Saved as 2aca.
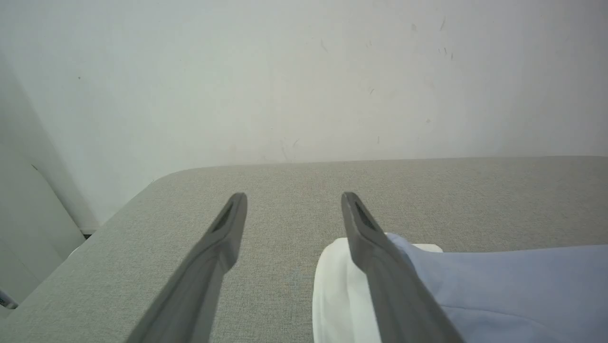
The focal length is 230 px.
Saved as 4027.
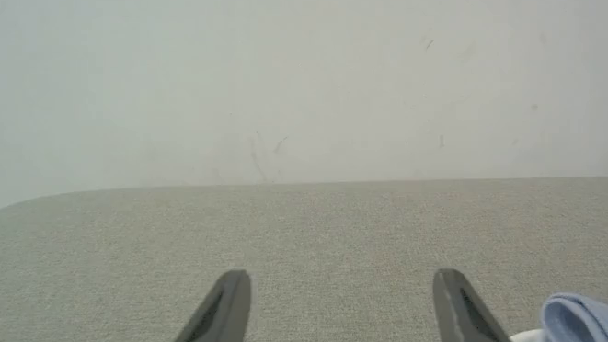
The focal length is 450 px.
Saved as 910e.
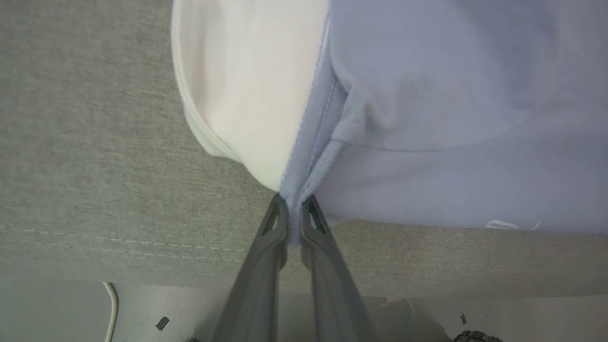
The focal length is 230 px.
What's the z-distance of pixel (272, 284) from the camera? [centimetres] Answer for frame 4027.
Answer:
30.7 centimeters.
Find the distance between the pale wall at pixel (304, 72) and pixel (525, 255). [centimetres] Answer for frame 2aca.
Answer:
53.1 centimeters.
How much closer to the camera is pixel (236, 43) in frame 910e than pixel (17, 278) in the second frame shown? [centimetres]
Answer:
26.1 centimeters.
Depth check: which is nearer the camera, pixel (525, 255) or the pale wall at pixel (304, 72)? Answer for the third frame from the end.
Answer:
Pixel (525, 255).
